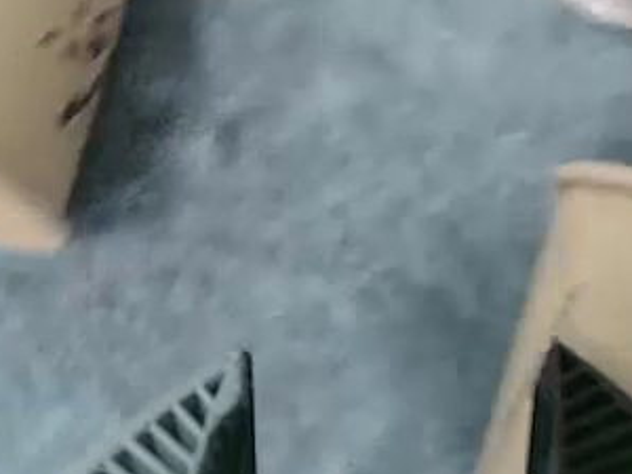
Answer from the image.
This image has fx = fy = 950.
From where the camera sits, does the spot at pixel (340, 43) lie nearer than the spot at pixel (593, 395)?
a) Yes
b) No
b
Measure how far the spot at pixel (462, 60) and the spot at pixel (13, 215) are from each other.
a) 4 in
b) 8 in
a
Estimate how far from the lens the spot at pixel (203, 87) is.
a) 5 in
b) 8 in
b
